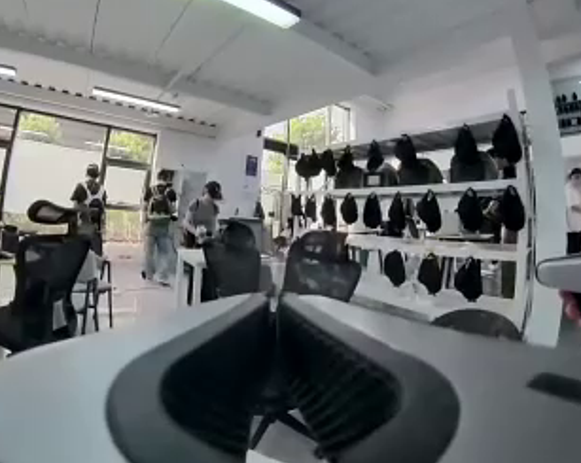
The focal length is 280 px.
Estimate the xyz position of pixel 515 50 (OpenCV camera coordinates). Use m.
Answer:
(1.799, -1.275, 1.609)

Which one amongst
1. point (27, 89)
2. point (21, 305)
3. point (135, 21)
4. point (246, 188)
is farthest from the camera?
point (246, 188)

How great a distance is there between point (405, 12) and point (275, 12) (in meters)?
1.17

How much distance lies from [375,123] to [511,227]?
232.53 inches

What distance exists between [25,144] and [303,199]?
13.589 feet

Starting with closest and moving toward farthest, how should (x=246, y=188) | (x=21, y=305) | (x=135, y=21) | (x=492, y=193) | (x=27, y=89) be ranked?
1. (x=21, y=305)
2. (x=492, y=193)
3. (x=135, y=21)
4. (x=27, y=89)
5. (x=246, y=188)

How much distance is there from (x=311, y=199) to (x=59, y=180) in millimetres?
3768

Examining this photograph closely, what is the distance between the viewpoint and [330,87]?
313.8 centimetres

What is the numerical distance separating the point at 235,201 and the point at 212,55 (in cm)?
282.2

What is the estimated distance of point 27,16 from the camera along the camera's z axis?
61.27 inches

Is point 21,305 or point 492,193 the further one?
point 492,193

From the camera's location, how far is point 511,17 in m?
1.55

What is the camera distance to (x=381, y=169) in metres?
2.30

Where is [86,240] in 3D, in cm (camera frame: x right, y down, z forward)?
(-114.4, 10.6, 142.2)

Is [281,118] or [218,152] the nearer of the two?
[281,118]

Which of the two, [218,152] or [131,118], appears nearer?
[131,118]

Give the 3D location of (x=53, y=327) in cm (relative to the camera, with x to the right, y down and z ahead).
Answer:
(-120.2, 57.6, 124.7)

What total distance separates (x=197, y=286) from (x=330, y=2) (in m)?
2.57

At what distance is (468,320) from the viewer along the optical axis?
1.58 meters

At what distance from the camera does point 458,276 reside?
64.65 inches

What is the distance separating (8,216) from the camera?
3.35 m

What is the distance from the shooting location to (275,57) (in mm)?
2630

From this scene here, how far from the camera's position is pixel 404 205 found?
2020 mm
